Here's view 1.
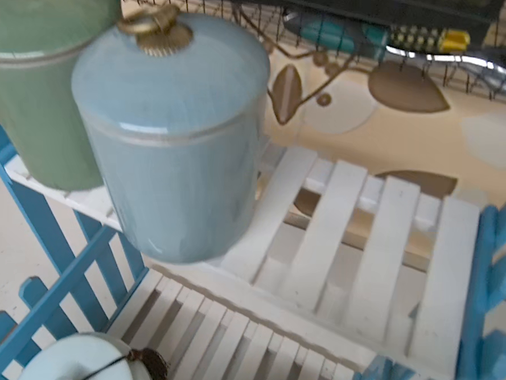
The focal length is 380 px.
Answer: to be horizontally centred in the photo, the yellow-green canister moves right.
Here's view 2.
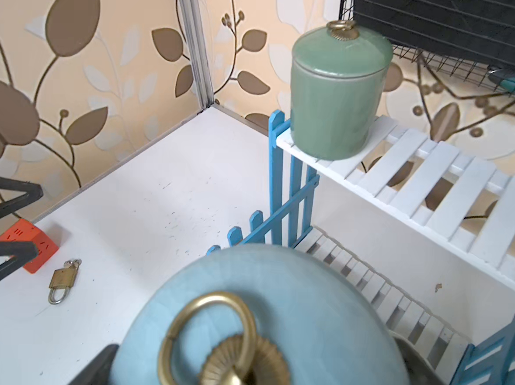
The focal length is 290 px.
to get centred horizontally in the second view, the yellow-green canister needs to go left.
